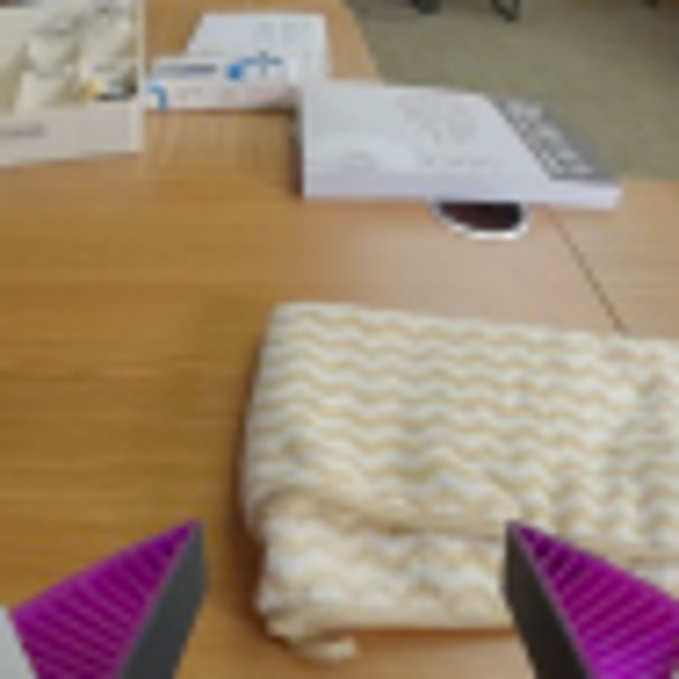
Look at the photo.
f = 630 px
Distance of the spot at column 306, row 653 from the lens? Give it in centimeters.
Its depth is about 24.6 cm.
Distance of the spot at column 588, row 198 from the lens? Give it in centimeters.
Its depth is about 52.1 cm.
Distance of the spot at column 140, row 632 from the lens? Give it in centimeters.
Its depth is about 10.2 cm.
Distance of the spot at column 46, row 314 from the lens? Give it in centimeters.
Its depth is about 38.4 cm.
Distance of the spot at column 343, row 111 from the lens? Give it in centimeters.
Its depth is about 57.3 cm.
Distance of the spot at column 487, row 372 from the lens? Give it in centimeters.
Its depth is about 34.4 cm.
